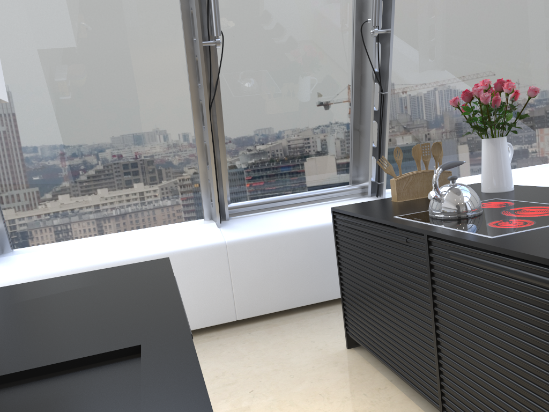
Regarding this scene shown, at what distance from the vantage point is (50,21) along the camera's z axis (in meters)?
2.99

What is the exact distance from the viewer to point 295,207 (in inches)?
152

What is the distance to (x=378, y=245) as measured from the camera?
2237 mm

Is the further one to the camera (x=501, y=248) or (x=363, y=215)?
(x=363, y=215)

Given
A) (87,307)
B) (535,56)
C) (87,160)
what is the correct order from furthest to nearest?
(535,56) → (87,160) → (87,307)

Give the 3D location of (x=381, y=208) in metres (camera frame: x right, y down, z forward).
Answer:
(0.55, 0.02, 2.45)

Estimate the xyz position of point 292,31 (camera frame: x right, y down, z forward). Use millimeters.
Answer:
(134, -1266, 3449)

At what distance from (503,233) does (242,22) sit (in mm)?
2421

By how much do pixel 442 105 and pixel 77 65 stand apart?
2873 millimetres

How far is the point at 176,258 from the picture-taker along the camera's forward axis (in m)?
3.23

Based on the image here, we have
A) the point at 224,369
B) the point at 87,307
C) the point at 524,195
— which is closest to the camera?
the point at 87,307

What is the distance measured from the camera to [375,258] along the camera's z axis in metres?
2.31

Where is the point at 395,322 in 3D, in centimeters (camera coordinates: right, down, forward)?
(56, 54, 220)

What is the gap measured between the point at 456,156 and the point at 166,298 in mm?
3579

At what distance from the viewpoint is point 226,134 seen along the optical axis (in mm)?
3585

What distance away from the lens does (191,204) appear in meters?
3.71

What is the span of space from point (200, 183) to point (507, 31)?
283 centimetres

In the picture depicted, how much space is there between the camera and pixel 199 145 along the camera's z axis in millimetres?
3526

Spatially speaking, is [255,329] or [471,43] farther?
[471,43]

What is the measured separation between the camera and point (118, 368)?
3.18 ft

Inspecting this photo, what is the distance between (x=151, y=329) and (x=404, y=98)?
332 centimetres

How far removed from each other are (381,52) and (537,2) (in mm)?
1559

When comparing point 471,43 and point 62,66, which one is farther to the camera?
point 471,43
